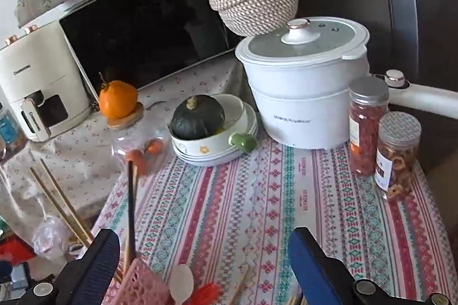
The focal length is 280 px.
If the dark green squash and the white cooker traded places in a tray, with the white cooker moving to where the dark green squash is, which way in the image would the white cooker move, right or left?
left
Is the white cooker more or less of a hazard to an arm working on the left side of the view than to one on the right?
less
Suppose you set the white cooker and the dark green squash one over the other. Which one could be fully concealed beneath the other, the dark green squash or the white cooker?
the dark green squash
If the photo were flipped upside down, which of the dark green squash or the white cooker would end up nearer the top edge?
the dark green squash
Suppose the white cooker exactly fills one box and the dark green squash exactly fills another. Which box holds the white cooker, the bigger box or the smaller box?
the bigger box
